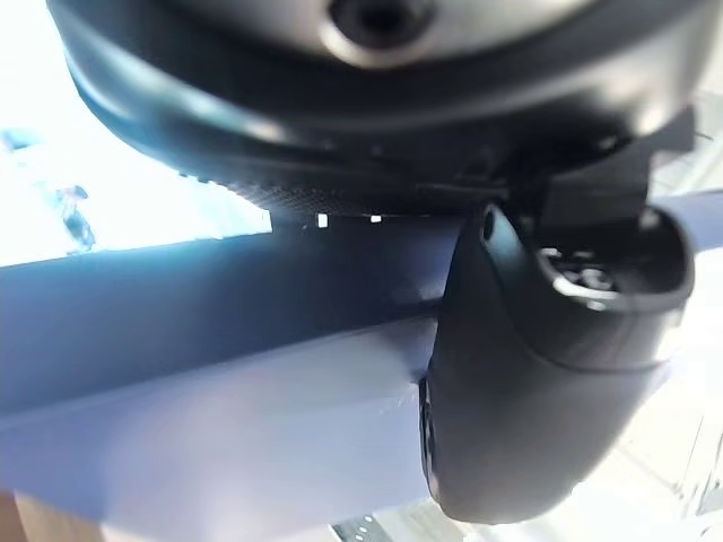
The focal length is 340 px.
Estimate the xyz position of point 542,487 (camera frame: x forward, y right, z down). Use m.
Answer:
(0.065, 0.032, 0.039)

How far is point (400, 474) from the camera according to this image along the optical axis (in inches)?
6.08

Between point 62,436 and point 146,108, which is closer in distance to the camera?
point 146,108

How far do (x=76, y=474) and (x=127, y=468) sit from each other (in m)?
0.011

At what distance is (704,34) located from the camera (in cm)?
3.8

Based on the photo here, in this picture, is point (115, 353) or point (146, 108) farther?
point (115, 353)

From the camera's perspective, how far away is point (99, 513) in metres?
0.108

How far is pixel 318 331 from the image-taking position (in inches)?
2.93

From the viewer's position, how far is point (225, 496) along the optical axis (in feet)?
0.417

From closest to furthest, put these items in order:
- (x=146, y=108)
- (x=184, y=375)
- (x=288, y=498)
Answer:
1. (x=146, y=108)
2. (x=184, y=375)
3. (x=288, y=498)

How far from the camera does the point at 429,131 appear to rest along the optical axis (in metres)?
0.046

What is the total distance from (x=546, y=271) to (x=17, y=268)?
111mm

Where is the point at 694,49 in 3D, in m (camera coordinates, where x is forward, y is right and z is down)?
(0.038, 0.038, -0.028)

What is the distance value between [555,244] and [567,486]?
0.157 ft

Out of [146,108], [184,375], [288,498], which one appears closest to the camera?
[146,108]

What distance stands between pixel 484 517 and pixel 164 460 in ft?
0.278

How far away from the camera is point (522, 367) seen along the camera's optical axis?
50 millimetres

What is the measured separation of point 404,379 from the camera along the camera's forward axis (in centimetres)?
9.4

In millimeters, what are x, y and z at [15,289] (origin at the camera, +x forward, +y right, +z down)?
(76, -82, 0)

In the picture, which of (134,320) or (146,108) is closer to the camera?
(146,108)

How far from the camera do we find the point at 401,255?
8.6 cm

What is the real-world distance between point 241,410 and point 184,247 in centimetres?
4.2

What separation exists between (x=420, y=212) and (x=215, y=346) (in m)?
0.053
